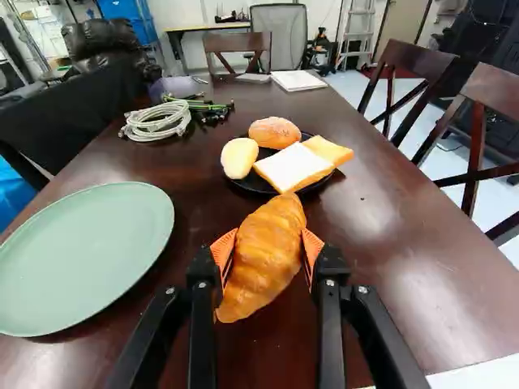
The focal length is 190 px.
- How is the white notebook positioned relative to the camera? Give its x, y, z in mm, where the axes are x right, y down, z forward.
= 113, -543, 852
- I need the 3D location of the bun in the camera's coordinate frame (x right, y down, z forward). What is it in mm?
= 11, -149, 413
- What translation vector, in mm, points from the camera to the croissant? Axes: x right, y down, z forward.
= -2, 46, 152
